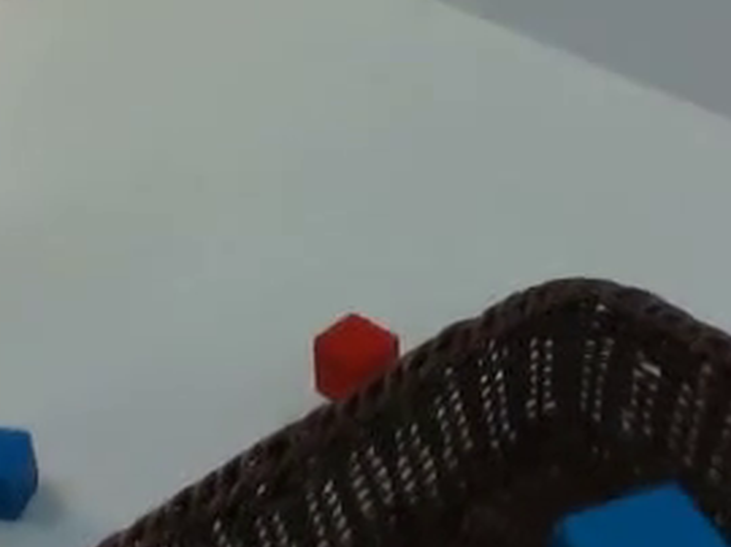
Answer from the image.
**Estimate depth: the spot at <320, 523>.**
62.1 cm

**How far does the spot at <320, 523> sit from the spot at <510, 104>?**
39.6 cm

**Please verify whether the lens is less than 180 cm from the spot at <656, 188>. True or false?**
True

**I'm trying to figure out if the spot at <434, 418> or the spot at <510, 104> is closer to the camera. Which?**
The spot at <434, 418>

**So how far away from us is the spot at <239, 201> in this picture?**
87.0 cm

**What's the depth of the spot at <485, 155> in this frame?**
90.7 cm

